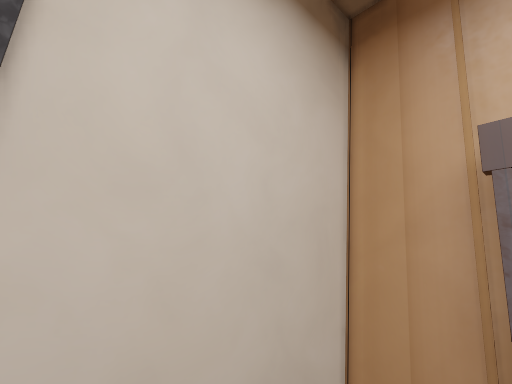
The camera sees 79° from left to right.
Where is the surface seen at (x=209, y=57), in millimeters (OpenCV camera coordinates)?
(-134, -387, 892)

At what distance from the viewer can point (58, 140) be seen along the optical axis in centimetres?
60.7

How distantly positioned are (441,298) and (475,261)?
0.487 feet

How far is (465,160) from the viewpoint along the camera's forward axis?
984mm

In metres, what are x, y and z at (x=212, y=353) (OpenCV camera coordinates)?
(-0.108, 0.400, 0.766)

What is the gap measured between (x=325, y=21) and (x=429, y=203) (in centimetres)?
89.5

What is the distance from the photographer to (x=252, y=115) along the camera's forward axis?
97.6cm

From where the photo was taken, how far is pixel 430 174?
105.4 centimetres

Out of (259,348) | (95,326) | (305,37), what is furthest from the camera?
(305,37)

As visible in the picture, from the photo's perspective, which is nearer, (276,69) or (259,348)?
(259,348)

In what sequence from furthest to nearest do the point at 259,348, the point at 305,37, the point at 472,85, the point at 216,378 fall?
1. the point at 305,37
2. the point at 472,85
3. the point at 259,348
4. the point at 216,378

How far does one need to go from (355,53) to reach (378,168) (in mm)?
595

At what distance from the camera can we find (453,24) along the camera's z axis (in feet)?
3.655

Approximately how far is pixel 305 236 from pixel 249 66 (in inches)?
23.37

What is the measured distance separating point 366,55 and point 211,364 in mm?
1347

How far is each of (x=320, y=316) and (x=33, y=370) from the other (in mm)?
811

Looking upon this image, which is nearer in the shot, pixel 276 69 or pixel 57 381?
pixel 57 381

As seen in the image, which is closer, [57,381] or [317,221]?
[57,381]

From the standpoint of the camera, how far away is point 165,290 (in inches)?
27.91

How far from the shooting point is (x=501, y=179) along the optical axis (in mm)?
802

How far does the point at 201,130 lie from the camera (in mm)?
838

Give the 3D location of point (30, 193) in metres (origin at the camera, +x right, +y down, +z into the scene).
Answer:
(-0.412, 0.003, 0.565)

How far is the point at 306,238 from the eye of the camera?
42.06 inches
